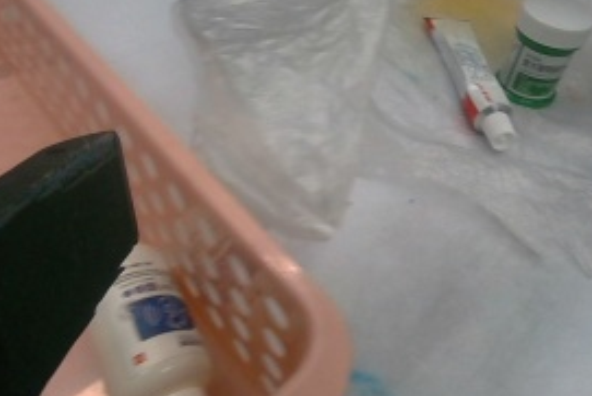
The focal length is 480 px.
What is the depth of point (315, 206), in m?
0.135
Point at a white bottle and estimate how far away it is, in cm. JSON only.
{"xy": [143, 333], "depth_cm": 14.2}
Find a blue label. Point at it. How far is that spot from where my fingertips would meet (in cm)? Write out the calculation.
Where the fingertips would meet: at (366, 157), depth ≈ 10.8 cm
Blue label: at (160, 311), depth ≈ 14.8 cm
Ahead = object depth - fingertip depth = 14.8 - 10.8 = 4.0 cm
Right of the fingertips ≈ -6.3 cm
Down from the fingertips ≈ 4.6 cm
Distance = √(ahead² + right² + down²) = √(4.0² + (-6.3)² + 4.6²) = 8.8 cm
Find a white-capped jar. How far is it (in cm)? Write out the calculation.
Location: (555, 22)
Edge pixels: (513, 40), (569, 59)
Apparent size = √((569 - 513)² + (59 - 40)²) = 59 px
Actual size ≈ 3.2 cm
Distance = focal length × actual size / apparent size = 480 × 3.2 / 59 = 26.0 cm
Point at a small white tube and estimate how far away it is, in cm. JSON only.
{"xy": [486, 103], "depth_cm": 25.7}
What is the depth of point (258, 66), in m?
0.142
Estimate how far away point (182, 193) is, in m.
0.127
